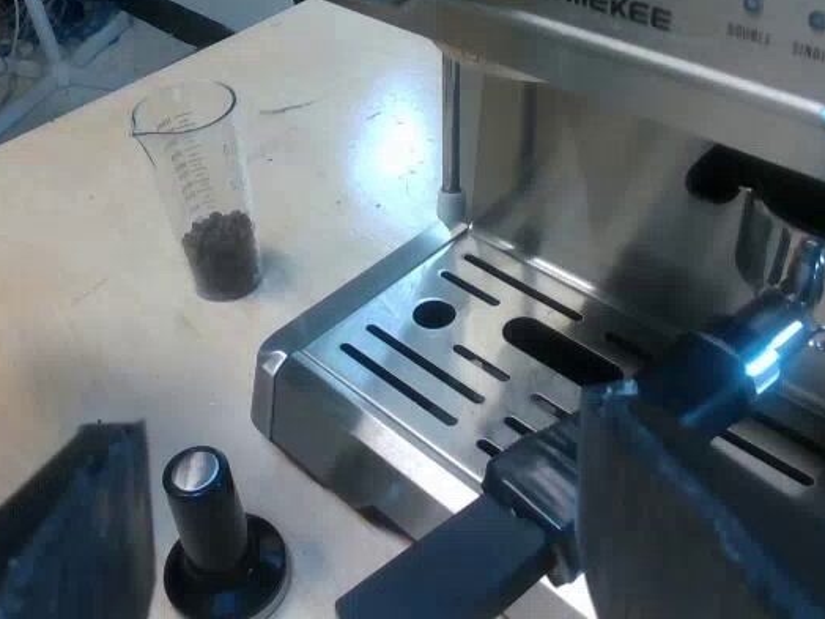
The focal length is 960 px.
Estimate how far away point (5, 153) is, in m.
0.679
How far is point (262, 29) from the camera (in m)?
0.790
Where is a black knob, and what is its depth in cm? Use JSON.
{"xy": [225, 570], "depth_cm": 37.4}
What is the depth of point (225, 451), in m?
0.448
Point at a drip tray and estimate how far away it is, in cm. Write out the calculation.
Location: (458, 347)
Edge pixels: (307, 469), (560, 270)
Size in pixels = √((560 - 307)² + (469 - 270)²) = 322 px
Real size ≈ 14.3 cm
Depth = focal length × real size / size in pixels = 960 × 14.3 / 322 = 42.6 cm
